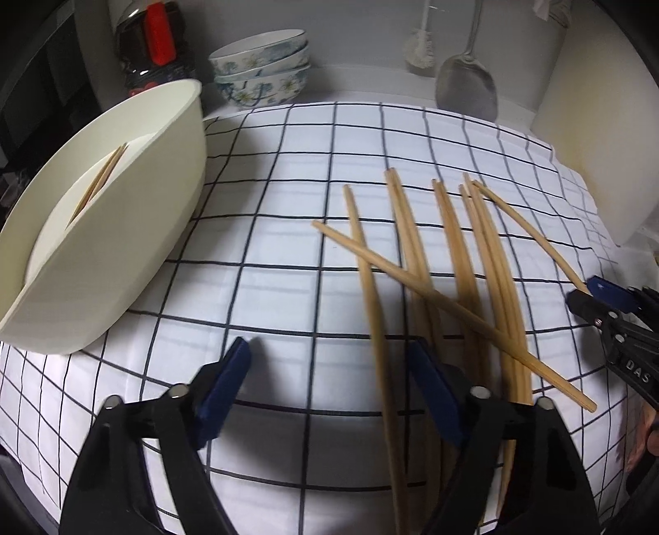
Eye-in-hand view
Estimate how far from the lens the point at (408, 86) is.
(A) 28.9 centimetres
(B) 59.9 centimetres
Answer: A
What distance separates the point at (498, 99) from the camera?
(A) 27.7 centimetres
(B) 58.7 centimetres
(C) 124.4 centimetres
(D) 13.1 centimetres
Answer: A
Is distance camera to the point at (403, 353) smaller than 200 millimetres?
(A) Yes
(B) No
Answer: A
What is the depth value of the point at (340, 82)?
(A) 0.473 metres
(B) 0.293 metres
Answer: B
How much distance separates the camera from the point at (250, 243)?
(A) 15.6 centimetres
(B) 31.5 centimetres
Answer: A
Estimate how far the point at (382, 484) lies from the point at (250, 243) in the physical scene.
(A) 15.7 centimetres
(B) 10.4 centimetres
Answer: A
